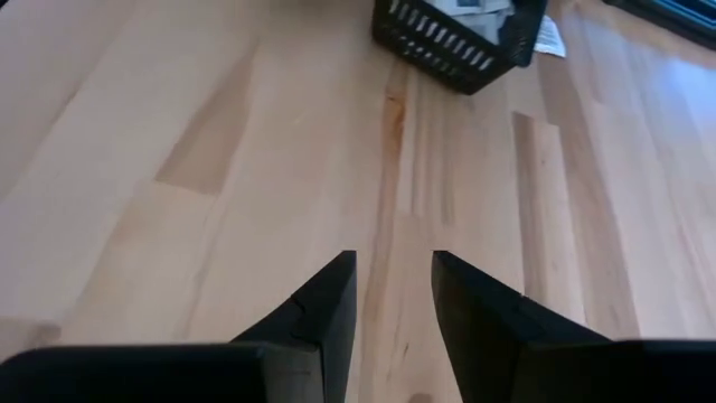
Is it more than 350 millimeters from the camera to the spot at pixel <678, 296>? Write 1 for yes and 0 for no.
0

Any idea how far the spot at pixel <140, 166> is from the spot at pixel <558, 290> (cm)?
Around 24.9 centimeters, point to point.

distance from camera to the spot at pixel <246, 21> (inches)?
Roughly 9.3 inches from the viewpoint.

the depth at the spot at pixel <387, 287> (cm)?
19.2 centimeters.

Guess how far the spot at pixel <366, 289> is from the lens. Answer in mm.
It's about 188 millimeters away.

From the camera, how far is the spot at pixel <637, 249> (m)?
The depth is 0.264 meters.

